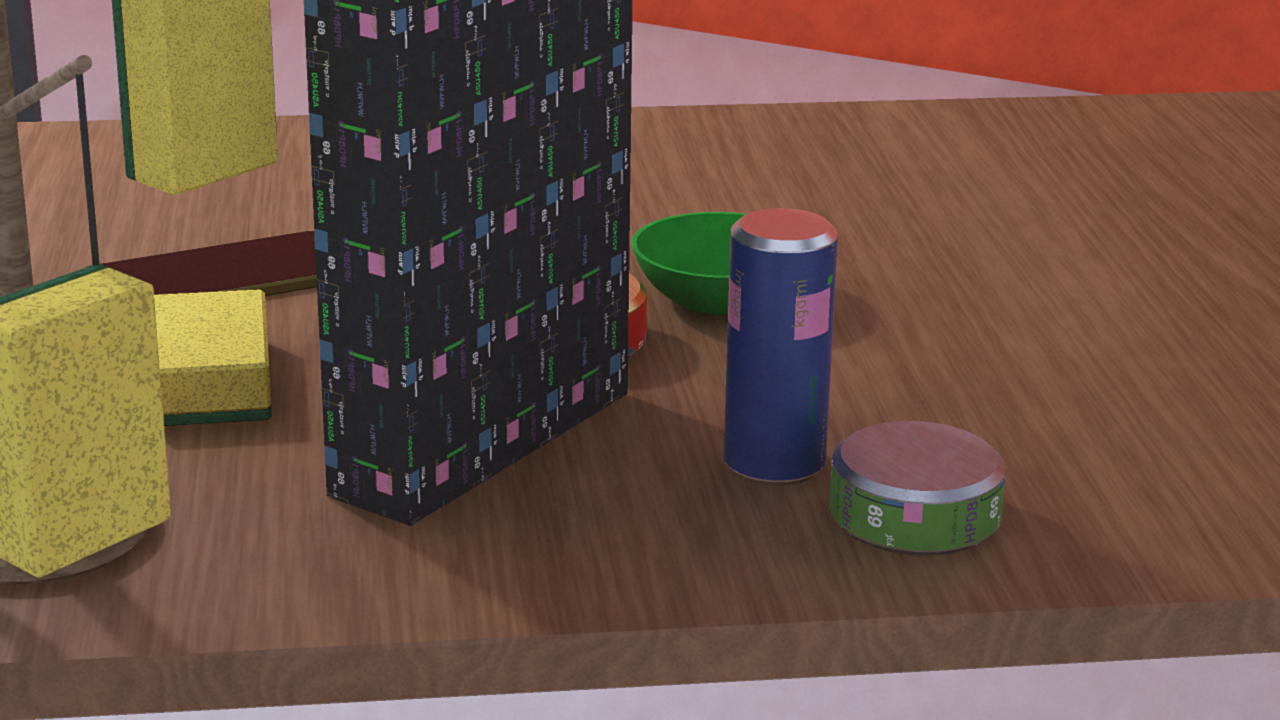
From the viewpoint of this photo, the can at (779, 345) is 115 centimeters away.
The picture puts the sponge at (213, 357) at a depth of 124 centimeters.
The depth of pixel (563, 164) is 118 centimeters.
